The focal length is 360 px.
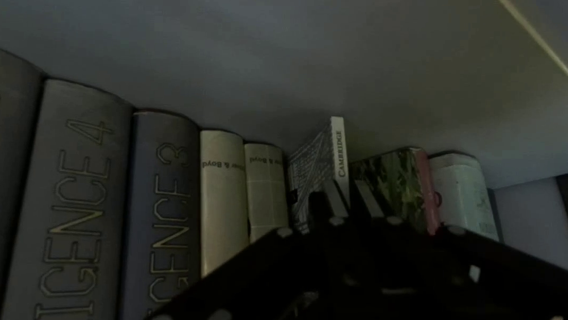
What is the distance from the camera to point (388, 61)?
14.2cm

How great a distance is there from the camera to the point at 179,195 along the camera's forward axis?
0.553 ft

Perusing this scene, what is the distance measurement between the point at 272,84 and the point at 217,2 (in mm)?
49

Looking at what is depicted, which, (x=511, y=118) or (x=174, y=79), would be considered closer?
(x=174, y=79)

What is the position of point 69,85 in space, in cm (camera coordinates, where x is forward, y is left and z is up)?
(15.1, 9.0, 3.1)

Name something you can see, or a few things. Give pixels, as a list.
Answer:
- thin white book (338, 149)

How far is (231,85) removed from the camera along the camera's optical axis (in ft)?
0.516

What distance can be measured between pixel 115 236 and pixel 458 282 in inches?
5.00

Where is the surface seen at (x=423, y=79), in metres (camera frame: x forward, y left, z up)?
(0.153, -0.058, 0.034)

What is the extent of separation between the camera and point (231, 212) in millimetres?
186

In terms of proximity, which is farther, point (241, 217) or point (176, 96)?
point (241, 217)

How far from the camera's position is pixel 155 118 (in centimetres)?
17.1

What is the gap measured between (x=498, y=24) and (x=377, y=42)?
0.039m

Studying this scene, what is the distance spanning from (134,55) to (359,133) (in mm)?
120

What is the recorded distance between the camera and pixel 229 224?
0.183 m

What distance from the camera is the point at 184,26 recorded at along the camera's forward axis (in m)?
0.124

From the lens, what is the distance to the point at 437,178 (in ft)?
0.719

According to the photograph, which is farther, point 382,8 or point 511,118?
point 511,118
